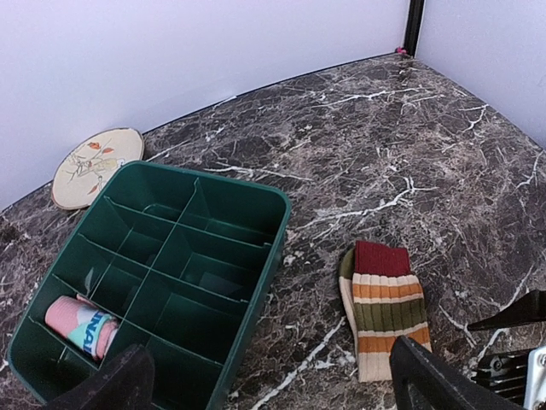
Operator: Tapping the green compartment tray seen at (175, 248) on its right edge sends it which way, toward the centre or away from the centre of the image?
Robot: away from the centre
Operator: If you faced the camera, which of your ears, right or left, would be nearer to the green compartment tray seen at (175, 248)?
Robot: right
